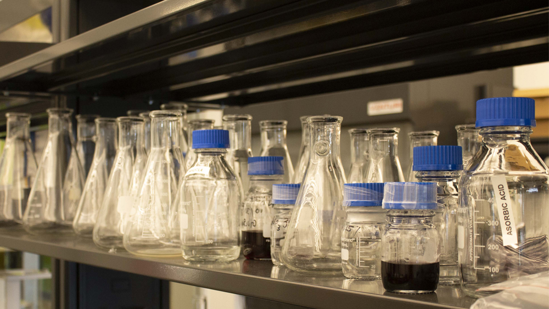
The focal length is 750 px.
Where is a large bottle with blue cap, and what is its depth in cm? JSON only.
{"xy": [209, 202], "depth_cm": 95.3}
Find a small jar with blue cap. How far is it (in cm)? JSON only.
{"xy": [446, 198], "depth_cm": 79.5}
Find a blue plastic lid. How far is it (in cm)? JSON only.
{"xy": [505, 112], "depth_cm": 71.0}
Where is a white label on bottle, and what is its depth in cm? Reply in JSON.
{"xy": [504, 210], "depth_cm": 70.9}
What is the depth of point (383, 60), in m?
1.151
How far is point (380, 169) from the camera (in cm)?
92.7
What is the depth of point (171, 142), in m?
1.071
